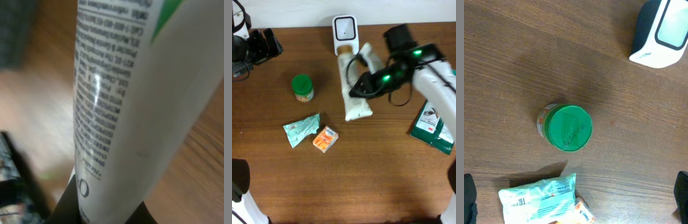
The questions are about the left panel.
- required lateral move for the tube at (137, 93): Right
